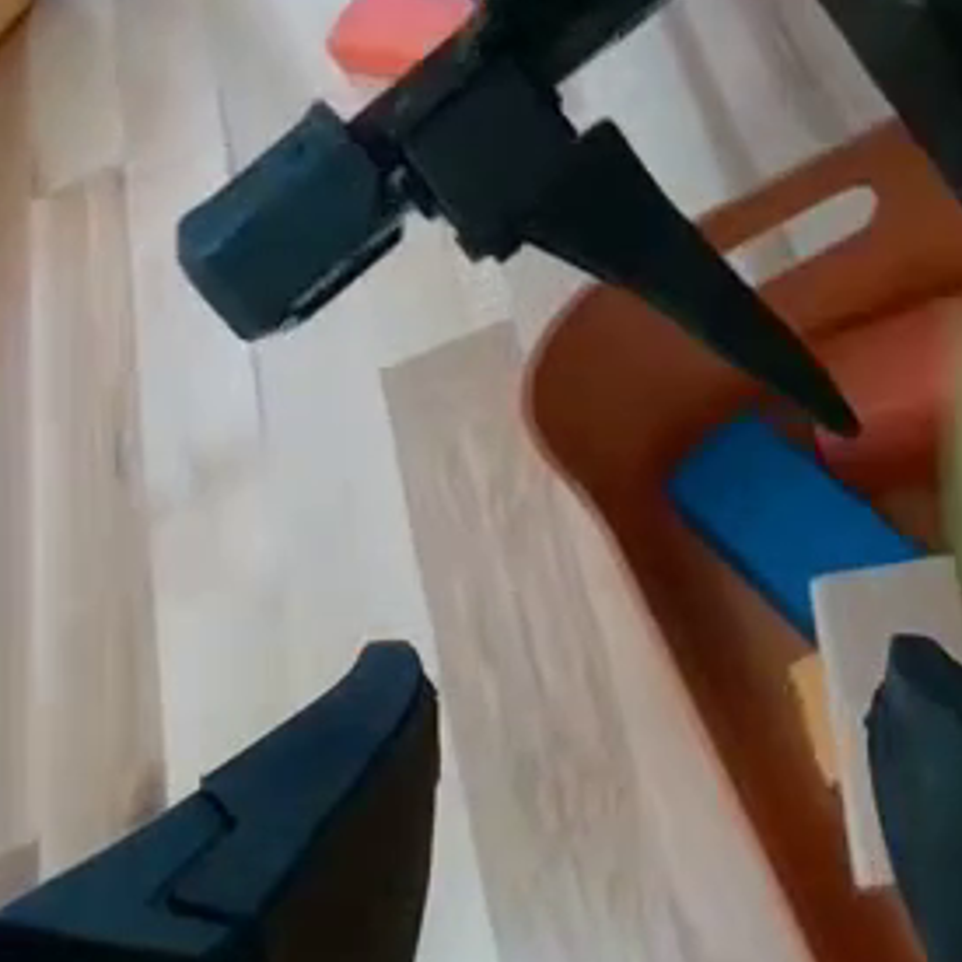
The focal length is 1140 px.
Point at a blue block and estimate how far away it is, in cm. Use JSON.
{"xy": [757, 494], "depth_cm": 27.3}
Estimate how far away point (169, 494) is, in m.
0.371
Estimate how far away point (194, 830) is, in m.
0.068
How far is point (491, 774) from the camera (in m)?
0.299
